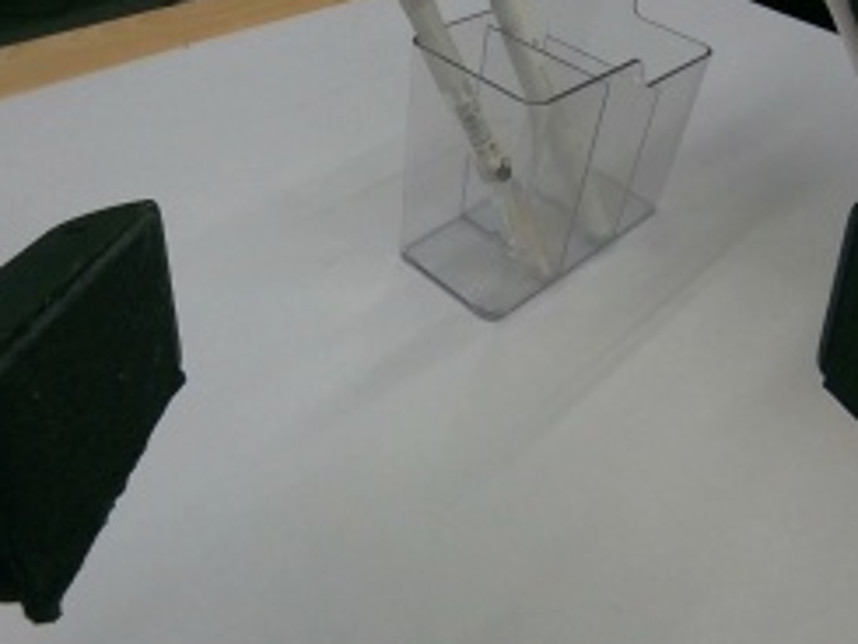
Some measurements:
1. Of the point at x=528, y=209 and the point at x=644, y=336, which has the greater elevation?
point at x=528, y=209
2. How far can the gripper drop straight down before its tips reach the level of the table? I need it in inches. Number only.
5.8
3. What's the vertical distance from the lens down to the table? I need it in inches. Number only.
8.7
